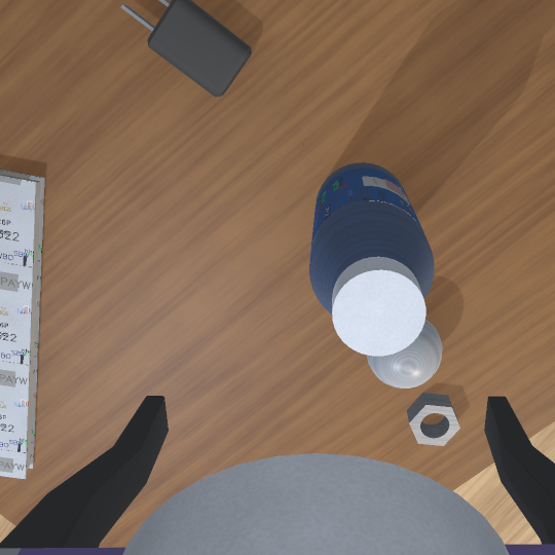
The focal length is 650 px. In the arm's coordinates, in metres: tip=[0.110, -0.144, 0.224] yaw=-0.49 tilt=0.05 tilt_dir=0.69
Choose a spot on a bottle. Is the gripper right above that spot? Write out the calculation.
Bottle: at (370, 259)
Spot straight below the gripper: (330, 246)
Gap right in the picture ≈ 0.013 m
Gap up in the picture ≈ 0.034 m (measured in the arm's xy plane; from this camera angle, the point appears below the landing spot)
Picture right, in the arm's axes = (cos(yaw), sin(yaw)) = (cos(-0.49), sin(-0.49)) = (0.882, -0.471)
Picture up, in the arm's axes = (-sin(yaw), cos(yaw)) = (0.471, 0.882)
Move = gap right × picture right + gap up × picture up = 0.013 × (0.882, -0.471) + 0.034 × (0.471, 0.882) = (0.027, 0.024) m
Target = tip + move = (0.110, -0.144) + (0.027, 0.024) = (0.137, -0.120) m
Distance to move = √(0.027² + 0.024²) = 0.036 m
Lined up (within 0.02 m)? 0.036 ≥ 0.02, so no
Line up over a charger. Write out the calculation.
Charger: at (196, 45)
Spot straight below the gripper: (330, 246)
Gap right in the picture ≈ -0.059 m
Gap up in the picture ≈ 0.098 m
Picture right, in the arm's axes = (cos(yaw), sin(yaw)) = (cos(-0.49), sin(-0.49)) = (0.882, -0.471)
Picture up, in the arm's axes = (-sin(yaw), cos(yaw)) = (0.471, 0.882)
Move = gap right × picture right + gap up × picture up = -0.059 × (0.882, -0.471) + 0.098 × (0.471, 0.882) = (-0.006, 0.114) m
Target = tip + move = (0.110, -0.144) + (-0.006, 0.114) = (0.104, -0.030) m
Distance to move = √((-0.006)² + 0.114²) = 0.114 m
Lined up to begin with (within 0.02 m)? 0.114 ≥ 0.02, so no
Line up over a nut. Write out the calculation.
Nut: at (433, 431)
Spot straight below the gripper: (330, 246)
Gap right in the picture ≈ 0.059 m
Gap up in the picture ≈ -0.110 m
Picture right, in the arm's axes = (cos(yaw), sin(yaw)) = (cos(-0.49), sin(-0.49)) = (0.882, -0.471)
Picture up, in the arm's axes = (-sin(yaw), cos(yaw)) = (0.471, 0.882)
Move = gap right × picture right + gap up × picture up = 0.059 × (0.882, -0.471) + (-0.110) × (0.471, 0.882) = (0.000, -0.125) m
Target = tip + move = (0.110, -0.144) + (0.000, -0.125) = (0.110, -0.269) m
Distance to move = √(0.000² + (-0.125)²) = 0.125 m
Lined up to begin with (within 0.02 m)? 0.125 ≥ 0.02, so no
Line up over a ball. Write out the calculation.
Ball: at (410, 361)
Spot straight below the gripper: (330, 246)
Gap right in the picture ≈ 0.040 m
Gap up in the picture ≈ -0.047 m
Picture right, in the arm's axes = (cos(yaw), sin(yaw)) = (cos(-0.49), sin(-0.49)) = (0.882, -0.471)
Picture up, in the arm's axes = (-sin(yaw), cos(yaw)) = (0.471, 0.882)
Move = gap right × picture right + gap up × picture up = 0.040 × (0.882, -0.471) + (-0.047) × (0.471, 0.882) = (0.013, -0.060) m
Target = tip + move = (0.110, -0.144) + (0.013, -0.060) = (0.123, -0.204) m
Distance to move = √(0.013² + (-0.060)²) = 0.061 m
Lined up to begin with (within 0.02 m)? 0.061 ≥ 0.02, so no
